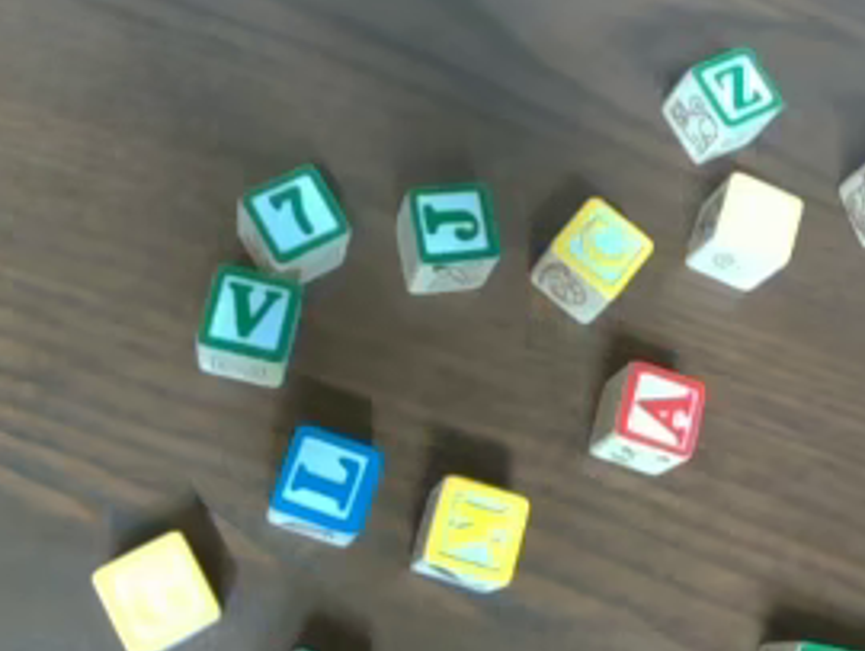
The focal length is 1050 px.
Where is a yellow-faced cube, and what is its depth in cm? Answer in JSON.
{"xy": [155, 594], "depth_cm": 32.1}
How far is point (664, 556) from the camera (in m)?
0.385
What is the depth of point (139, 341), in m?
0.372
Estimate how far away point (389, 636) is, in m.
0.360
